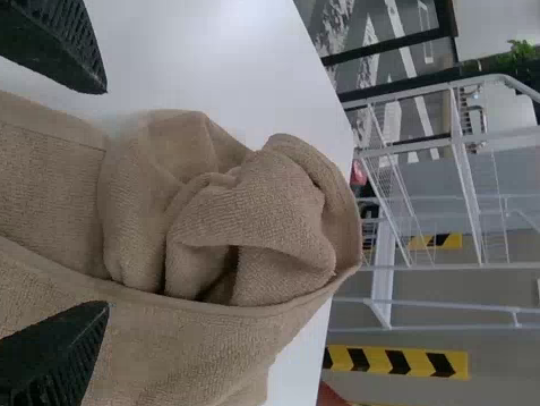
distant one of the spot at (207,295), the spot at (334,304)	the spot at (334,304)
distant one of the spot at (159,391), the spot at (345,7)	the spot at (345,7)
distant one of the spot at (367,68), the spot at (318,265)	the spot at (367,68)
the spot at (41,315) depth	251 mm
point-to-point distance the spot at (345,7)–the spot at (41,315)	3918 mm
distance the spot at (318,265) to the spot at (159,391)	124 mm
